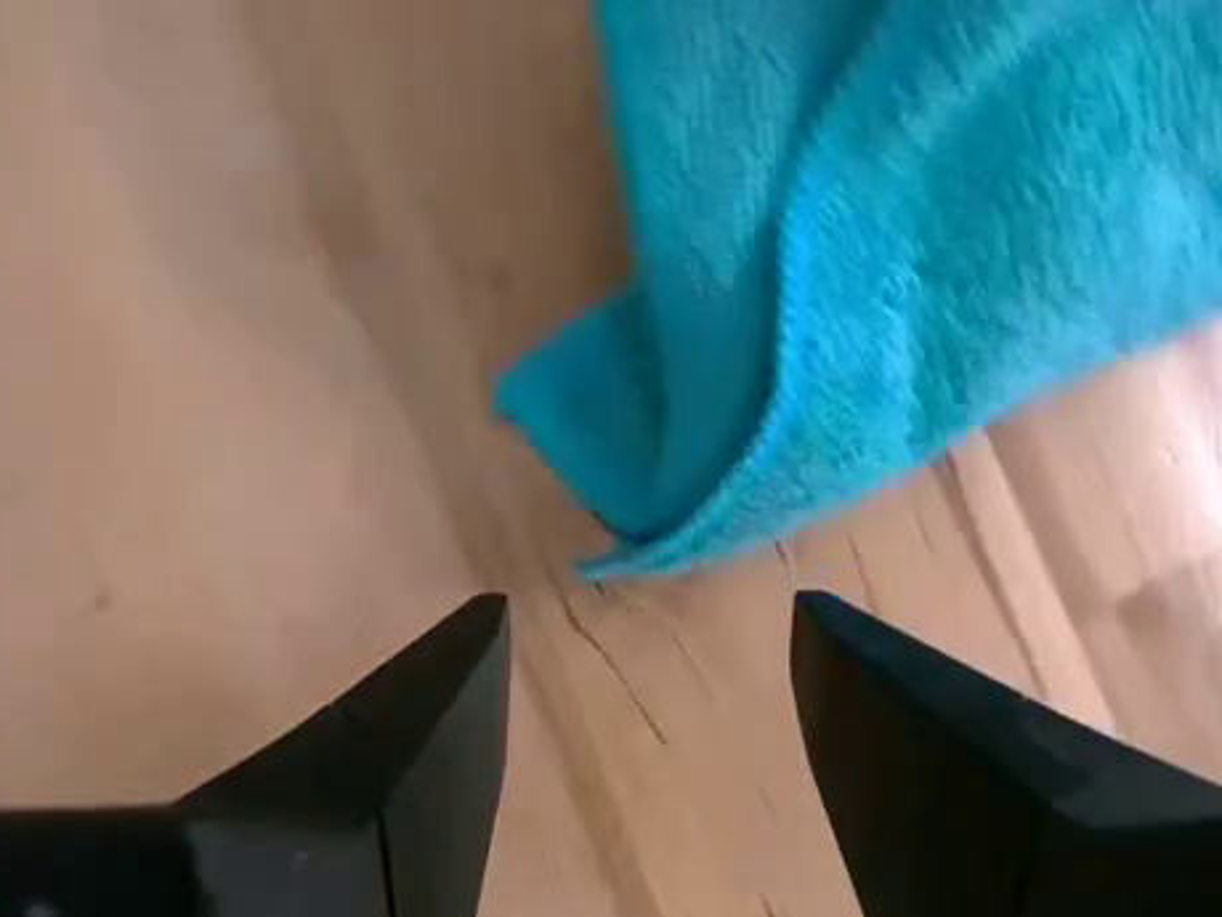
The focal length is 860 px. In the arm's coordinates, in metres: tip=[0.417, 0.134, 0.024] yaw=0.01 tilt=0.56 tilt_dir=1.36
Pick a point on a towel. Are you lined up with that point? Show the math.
Towel: pixel (962, 190)
Where the gripper would land: (623, 628)
Error right in the image ≈ 0.056 m
Error up in the image ≈ 0.073 m
Image right, in the arm's axes = (cos(yaw), sin(yaw)) = (cos(0.01), sin(0.01)) = (1.000, 0.010)
Image up, in the arm's axes = (-sin(yaw), cos(yaw)) = (-0.010, 1.000)
Move = error right × image right + error up × image up = 0.056 × (1.000, 0.010) + 0.073 × (-0.010, 1.000) = (0.055, 0.074) m
Target = tip + move = (0.417, 0.134) + (0.055, 0.074) = (0.472, 0.208) m
Length of the move = √(0.055² + 0.074²) = 0.092 m
Lined up (within 0.02 m)? 0.092 ≥ 0.02, so no
